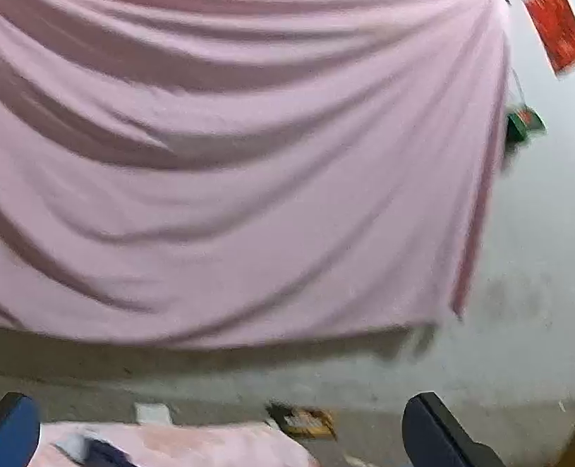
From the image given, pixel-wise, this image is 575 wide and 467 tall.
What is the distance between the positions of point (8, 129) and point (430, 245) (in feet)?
3.850

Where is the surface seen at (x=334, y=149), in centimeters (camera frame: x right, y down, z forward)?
(12.8, -22.1, 113.2)

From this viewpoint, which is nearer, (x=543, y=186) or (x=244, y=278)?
(x=244, y=278)

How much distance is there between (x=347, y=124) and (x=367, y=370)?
0.778m

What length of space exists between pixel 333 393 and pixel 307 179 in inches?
27.81

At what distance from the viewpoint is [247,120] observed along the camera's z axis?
1037mm

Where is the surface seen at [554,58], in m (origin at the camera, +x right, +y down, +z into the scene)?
(1.050, -0.684, 1.343)

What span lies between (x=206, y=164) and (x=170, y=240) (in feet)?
0.681

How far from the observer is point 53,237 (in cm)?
91.7

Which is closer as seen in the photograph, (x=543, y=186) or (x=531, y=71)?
(x=531, y=71)

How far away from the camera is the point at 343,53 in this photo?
107.8 centimetres

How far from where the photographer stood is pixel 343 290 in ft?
3.885

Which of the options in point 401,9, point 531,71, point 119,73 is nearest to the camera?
point 119,73

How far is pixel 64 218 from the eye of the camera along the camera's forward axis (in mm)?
931

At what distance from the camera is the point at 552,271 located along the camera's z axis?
1.534 metres

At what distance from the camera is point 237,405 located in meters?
1.255

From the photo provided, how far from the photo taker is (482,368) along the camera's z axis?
1531 mm

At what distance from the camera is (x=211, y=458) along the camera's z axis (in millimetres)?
344

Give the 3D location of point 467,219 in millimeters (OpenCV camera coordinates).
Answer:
(549, -52, 1240)

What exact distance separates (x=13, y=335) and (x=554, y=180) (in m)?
1.919

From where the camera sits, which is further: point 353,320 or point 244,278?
point 353,320

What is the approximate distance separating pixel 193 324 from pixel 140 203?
1.090 ft

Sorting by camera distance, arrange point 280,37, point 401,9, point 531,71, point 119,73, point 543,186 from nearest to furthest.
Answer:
point 119,73 < point 280,37 < point 401,9 < point 531,71 < point 543,186
